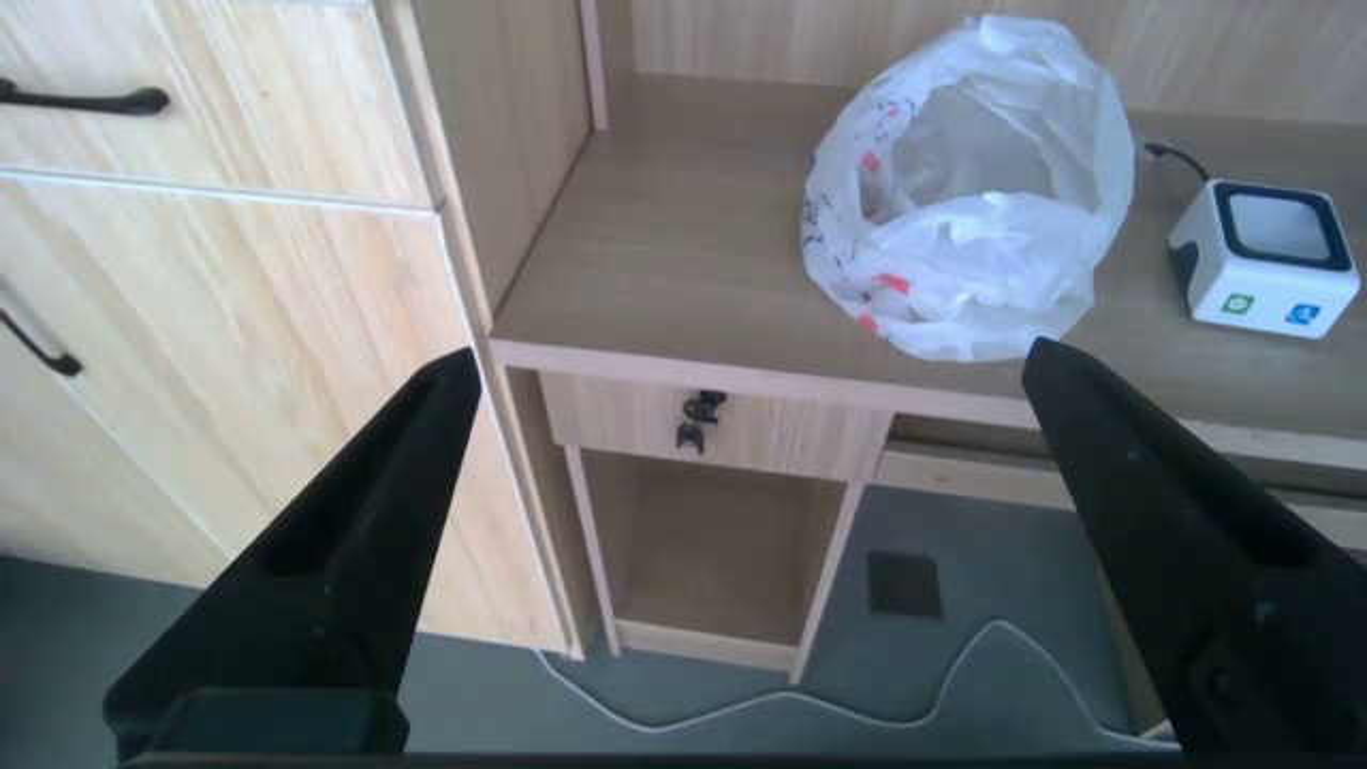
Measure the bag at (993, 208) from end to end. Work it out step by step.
Actual span ≈ 26.1 cm
Endpoints: (870, 85), (1090, 305)
Span in pixels = √((1090 - 870)² + (305 - 85)²) = 311 px
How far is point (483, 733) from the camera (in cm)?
99.0
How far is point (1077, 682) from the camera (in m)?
1.04
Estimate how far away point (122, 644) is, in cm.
103.3
